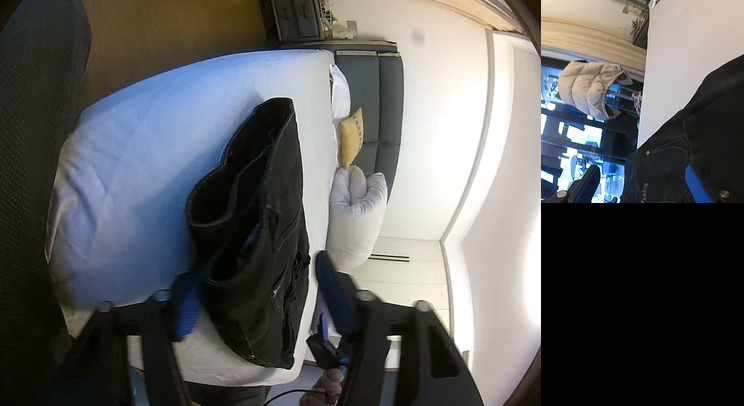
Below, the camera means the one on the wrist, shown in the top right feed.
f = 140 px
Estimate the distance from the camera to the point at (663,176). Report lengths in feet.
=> Its depth is about 0.8 feet.
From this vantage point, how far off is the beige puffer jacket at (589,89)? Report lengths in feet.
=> Approximately 4.1 feet.
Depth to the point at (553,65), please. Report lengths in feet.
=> Somewhere near 5.8 feet.
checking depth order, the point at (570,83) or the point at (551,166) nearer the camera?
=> That's the point at (570,83).
